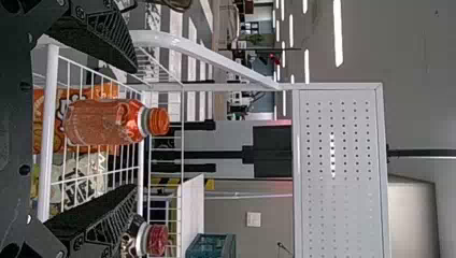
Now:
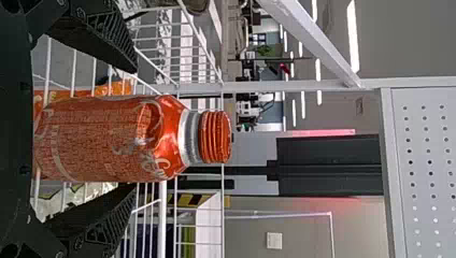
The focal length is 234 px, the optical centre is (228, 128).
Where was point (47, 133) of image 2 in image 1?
[71, 118]
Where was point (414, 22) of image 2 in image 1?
[390, 19]
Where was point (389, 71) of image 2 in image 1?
[368, 65]
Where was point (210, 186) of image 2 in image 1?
[193, 169]
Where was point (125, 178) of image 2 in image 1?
[111, 141]
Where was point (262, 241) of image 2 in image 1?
[243, 219]
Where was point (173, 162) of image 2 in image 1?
[135, 133]
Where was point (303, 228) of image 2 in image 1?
[280, 208]
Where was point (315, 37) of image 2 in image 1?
[222, 64]
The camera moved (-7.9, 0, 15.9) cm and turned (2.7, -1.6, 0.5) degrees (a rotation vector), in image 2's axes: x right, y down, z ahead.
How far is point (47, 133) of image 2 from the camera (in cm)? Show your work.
Same point in image 1: (71, 118)
Lens distortion: small
With the camera's turn undone = (71, 118) rotated by (-2.7, 1.6, -0.5) degrees = (80, 130)
Disparity in x = 80 - 47 = 33 px
Pixels from centre = 80 - 228 = -148 px
Depth = (focal length * move right - pixels from centre * move ahead) / disparity = (234 * (-7.9) - (-148) * 15.9) / 33 = (-1848.6 - (-2353.2)) / 33 = 504.6 / 33 = 15.3 cm
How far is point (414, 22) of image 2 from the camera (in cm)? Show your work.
Same point in image 1: (390, 19)
Lens distortion: small
With the camera's turn undone = (390, 19) rotated by (-2.7, 1.6, -0.5) degrees = (395, 29)
Disparity in x = 395 - 414 = -19 px
Pixels from centre = 395 - 228 = 167 px
Depth = (focal length * move right - pixels from centre * move ahead) / disparity = (234 * (-7.9) - 167 * 15.9) / (-19) = (-1848.6 - 2655.3) / (-19) = -4503.9 / (-19) = 237.0 cm
